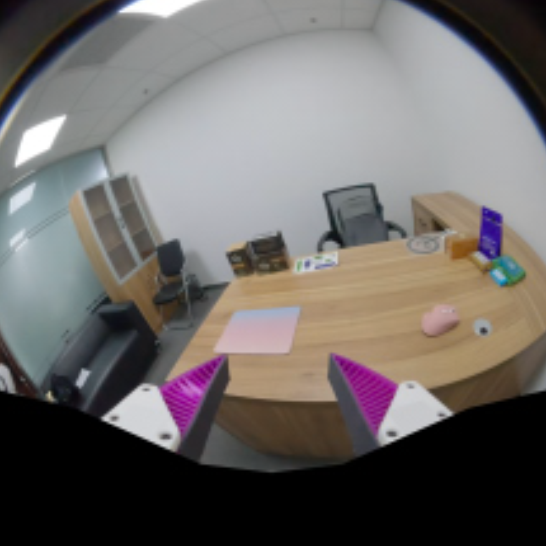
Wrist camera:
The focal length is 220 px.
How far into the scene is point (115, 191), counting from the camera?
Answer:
1.95 meters.
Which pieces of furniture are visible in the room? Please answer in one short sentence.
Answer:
A wooden desk, two dark chairs, a black sofa and a tall cabinet with glazed doors are visible.
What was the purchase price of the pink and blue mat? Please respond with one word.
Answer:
Unknown
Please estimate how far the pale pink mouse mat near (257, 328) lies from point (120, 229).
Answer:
2.16 meters.
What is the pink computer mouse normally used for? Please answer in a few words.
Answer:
Controlling a computer's on-screen pointer.
